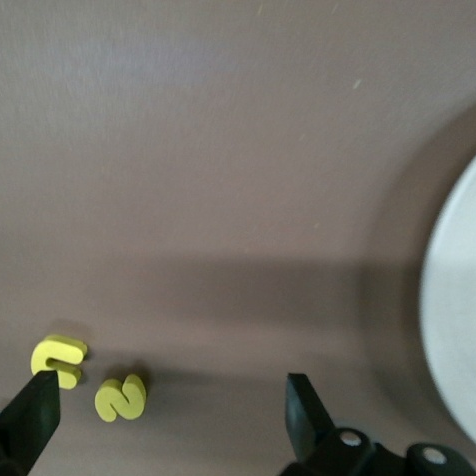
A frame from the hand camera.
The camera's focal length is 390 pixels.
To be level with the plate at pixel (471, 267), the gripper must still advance 0.018m.
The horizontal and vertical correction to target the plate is 0.136m right and 0.046m up.
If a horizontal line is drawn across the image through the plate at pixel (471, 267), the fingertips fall below it.
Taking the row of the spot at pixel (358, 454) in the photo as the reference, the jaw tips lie above it.
